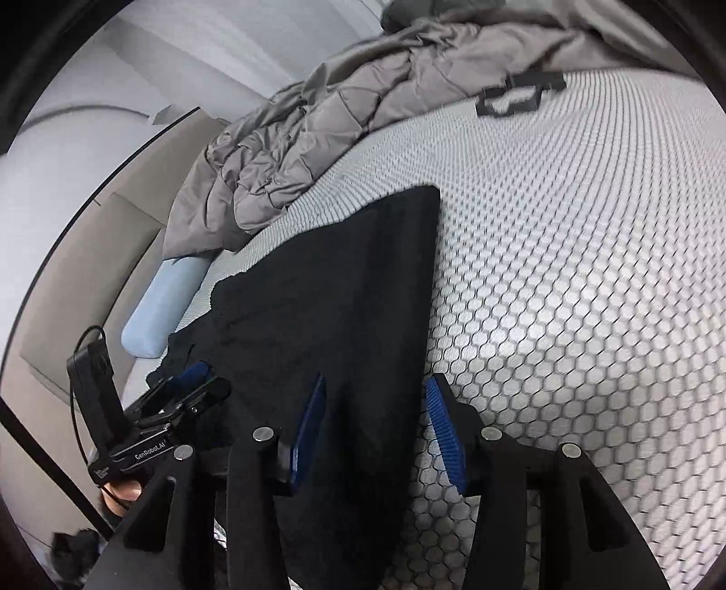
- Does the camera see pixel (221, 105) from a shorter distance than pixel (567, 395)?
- no
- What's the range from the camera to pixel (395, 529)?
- roughly 9.7 cm
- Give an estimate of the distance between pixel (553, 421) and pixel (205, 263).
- roughly 96.0 cm
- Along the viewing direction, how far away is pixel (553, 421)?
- roughly 9.6 cm
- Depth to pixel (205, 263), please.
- roughly 78.9 cm
